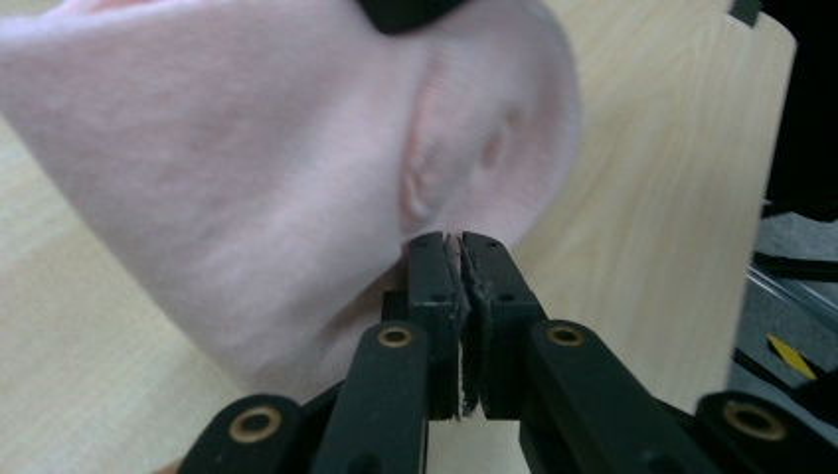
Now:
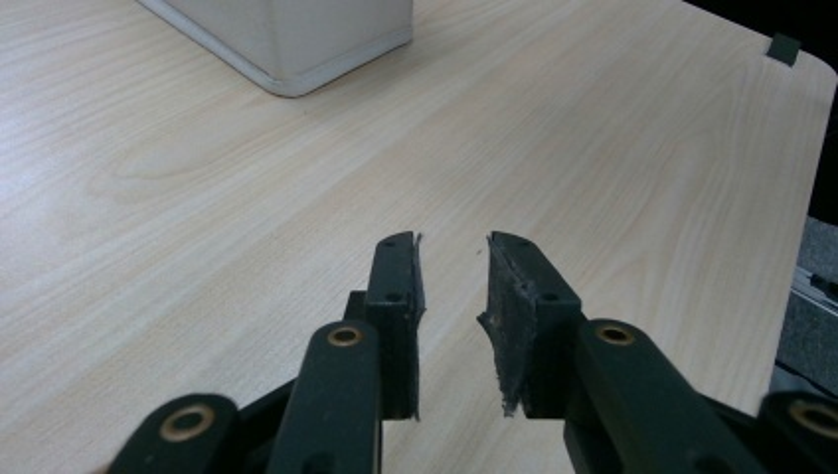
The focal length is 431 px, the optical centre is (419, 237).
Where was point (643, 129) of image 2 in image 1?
[601, 86]
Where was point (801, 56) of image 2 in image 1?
[762, 18]
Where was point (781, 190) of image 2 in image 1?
[741, 161]
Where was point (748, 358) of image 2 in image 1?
[703, 353]
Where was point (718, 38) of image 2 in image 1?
out of view
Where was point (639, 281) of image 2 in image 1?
[590, 265]
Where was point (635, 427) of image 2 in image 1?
on the gripper
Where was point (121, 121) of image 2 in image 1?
out of view
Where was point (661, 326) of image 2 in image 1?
[612, 319]
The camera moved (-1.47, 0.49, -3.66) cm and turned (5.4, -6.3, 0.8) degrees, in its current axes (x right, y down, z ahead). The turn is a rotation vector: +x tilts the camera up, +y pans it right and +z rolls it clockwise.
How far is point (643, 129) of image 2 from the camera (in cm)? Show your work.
In image 1: (601, 86)
Lens distortion: small
With the camera's turn undone = (601, 86) rotated by (-5.4, 6.3, -0.8) degrees = (651, 121)
Disparity in x = 651 - 643 = 8 px, too small to triangulate
Depth ≈ 25.6 cm
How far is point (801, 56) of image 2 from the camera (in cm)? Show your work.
In image 1: (762, 18)
Lens distortion: small
With the camera's turn undone = (762, 18) rotated by (-5.4, 6.3, -0.8) degrees = (825, 43)
Disparity in x = 825 - 801 = 24 px
Pixels from centre = 825 - 419 = 406 px
Depth = (focal length × move right - pixels from centre × move ahead) / disparity = (431 × (-1.47) - 406 × (-3.66)) / 24 = (-633.57 - (-1485.96)) / 24 = 852.39 / 24 = 35.5 cm
